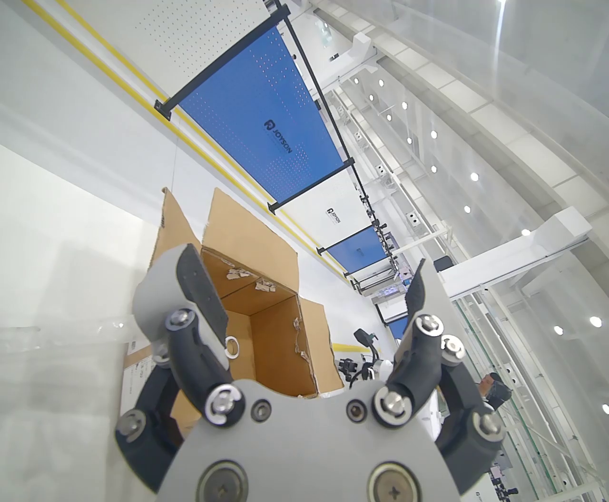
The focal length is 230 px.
What distance separates the point at (514,163) from the point at (132,16) (m)? Just the number.
8.80

I wonder if the point at (195,137) is further away from the camera than the point at (541,67). Yes or no?
no

I'd like the distance from the camera to the point at (306,230). Answer in m. Just the number.
3.46

distance camera the point at (461,268)
Answer in m. Just the number.
6.12

